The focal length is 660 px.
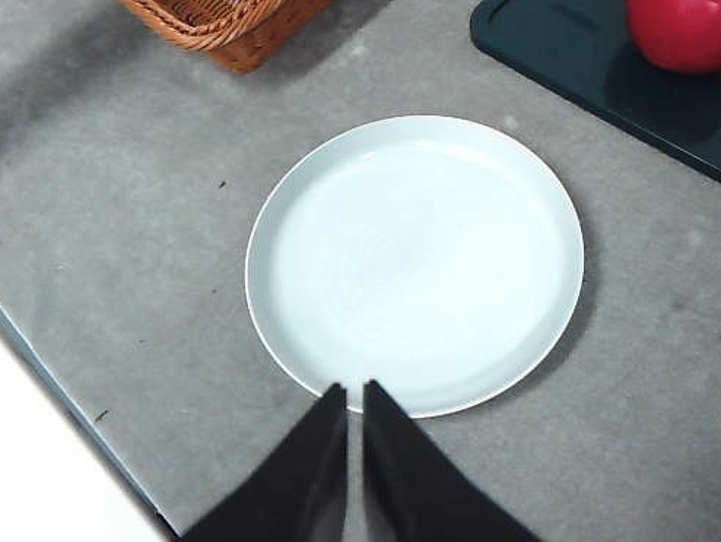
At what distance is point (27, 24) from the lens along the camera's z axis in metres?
0.539

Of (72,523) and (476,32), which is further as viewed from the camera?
(476,32)

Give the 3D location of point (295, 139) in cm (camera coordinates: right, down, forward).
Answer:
(-4.3, -8.7, 43.3)

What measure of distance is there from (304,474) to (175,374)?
0.993ft

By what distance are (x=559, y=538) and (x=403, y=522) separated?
10.04 inches

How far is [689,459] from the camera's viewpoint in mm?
308

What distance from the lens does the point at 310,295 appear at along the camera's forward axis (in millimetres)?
375

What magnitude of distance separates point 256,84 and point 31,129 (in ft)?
0.567

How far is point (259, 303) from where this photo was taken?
0.367m

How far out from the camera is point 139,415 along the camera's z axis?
0.367m

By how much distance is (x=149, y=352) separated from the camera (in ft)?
1.255

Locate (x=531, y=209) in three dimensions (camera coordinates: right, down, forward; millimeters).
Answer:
(97, -35, 371)

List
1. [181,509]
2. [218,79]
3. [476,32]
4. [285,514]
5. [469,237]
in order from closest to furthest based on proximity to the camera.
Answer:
[285,514]
[181,509]
[469,237]
[476,32]
[218,79]

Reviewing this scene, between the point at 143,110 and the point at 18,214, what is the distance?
111 mm

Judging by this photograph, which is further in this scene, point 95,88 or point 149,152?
point 95,88

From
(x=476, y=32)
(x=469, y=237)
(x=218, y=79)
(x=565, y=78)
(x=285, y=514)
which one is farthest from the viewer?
(x=218, y=79)

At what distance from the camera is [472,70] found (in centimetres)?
43.1

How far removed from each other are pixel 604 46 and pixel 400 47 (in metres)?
0.132

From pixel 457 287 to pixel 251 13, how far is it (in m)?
0.212

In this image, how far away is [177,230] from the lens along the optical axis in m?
0.418

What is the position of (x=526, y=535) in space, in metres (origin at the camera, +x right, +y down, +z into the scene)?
(0.018, 0.030, 0.075)

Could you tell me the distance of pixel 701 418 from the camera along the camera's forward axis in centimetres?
31.4

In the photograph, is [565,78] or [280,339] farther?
[565,78]
